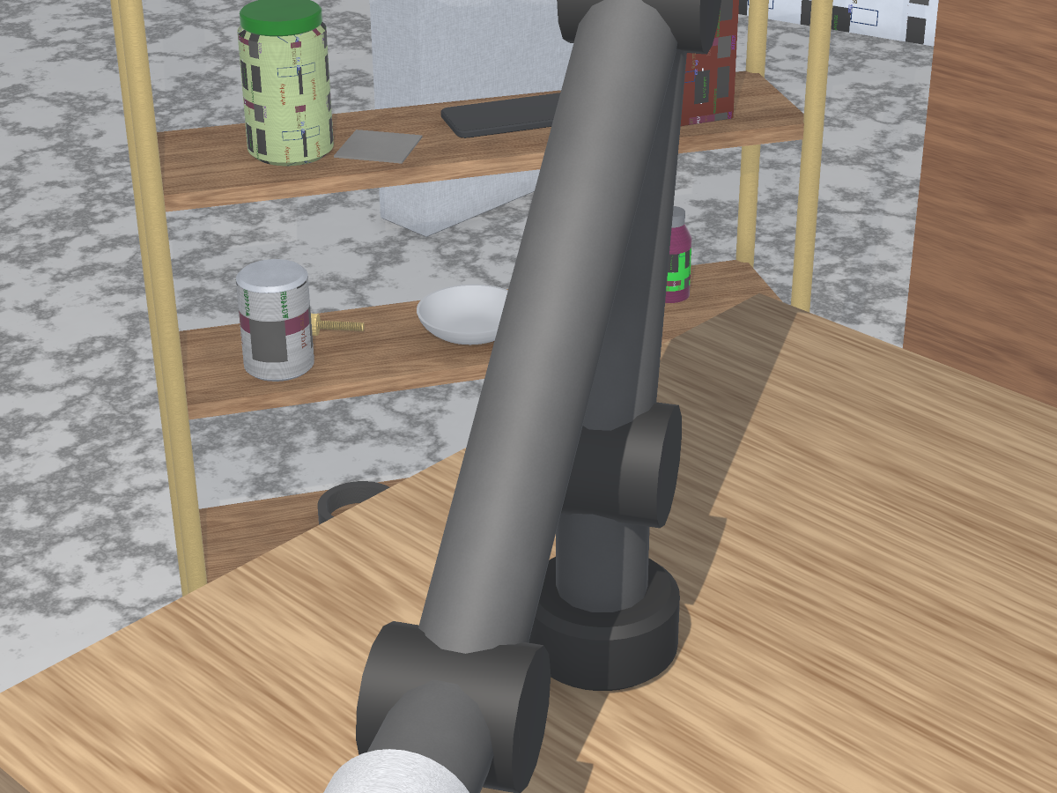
Which has more distance from the camera: the point at (857, 417) or the point at (661, 634)? Tell me briefly.
That's the point at (857, 417).
Which has more distance from the camera: the point at (669, 396) or the point at (361, 267)? Tell me briefly.
That's the point at (361, 267).
Which has more distance from the camera: the point at (188, 96) or the point at (706, 42)? Tell me briefly.
That's the point at (188, 96).
please estimate depth for the point at (15, 259)
Report lengths in metres. Tell me briefly.
Somewhere near 3.355 metres.
Length of the straight line joining the point at (361, 267) and the point at (706, 42)? Report lengths in metres. Tell me briefly.
About 2.585 metres apart.
